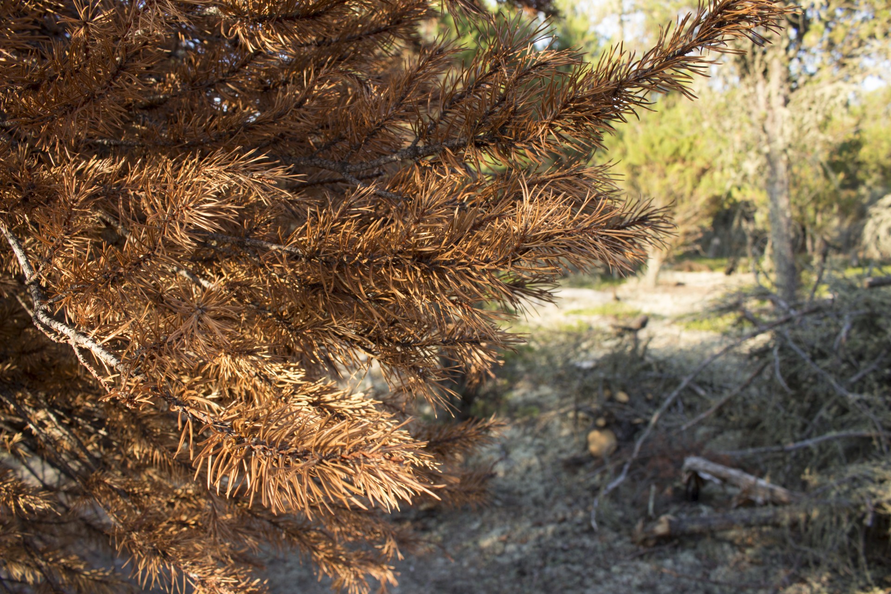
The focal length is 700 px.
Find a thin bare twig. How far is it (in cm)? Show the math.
Location: (802, 443)
Endpoints: (718, 452), (882, 433)
Size in pixels = √((882 - 718)² + (452 - 433)²) = 165 px
Physical size ≈ 85.9 cm
Distance from the camera = focal length × physical size / size in pixels = 700 × 85.9 / 165 = 364.4 cm
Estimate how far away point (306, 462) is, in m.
1.53
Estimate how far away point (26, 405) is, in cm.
218.3
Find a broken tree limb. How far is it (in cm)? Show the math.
Location: (678, 392)
Endpoints: (590, 504), (817, 305)
Size in pixels = √((817 - 590)² + (504 - 305)²) = 302 px
Physical size ≈ 172.3 cm
Distance from the camera = focal length × physical size / size in pixels = 700 × 172.3 / 302 = 399.4 cm
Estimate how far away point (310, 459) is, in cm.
153.5
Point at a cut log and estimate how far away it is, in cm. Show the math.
Location: (716, 522)
Endpoints: (635, 532), (805, 511)
Size in pixels = √((805 - 635)² + (532 - 511)²) = 171 px
Physical size ≈ 94.5 cm
Distance from the camera = focal length × physical size / size in pixels = 700 × 94.5 / 171 = 386.8 cm
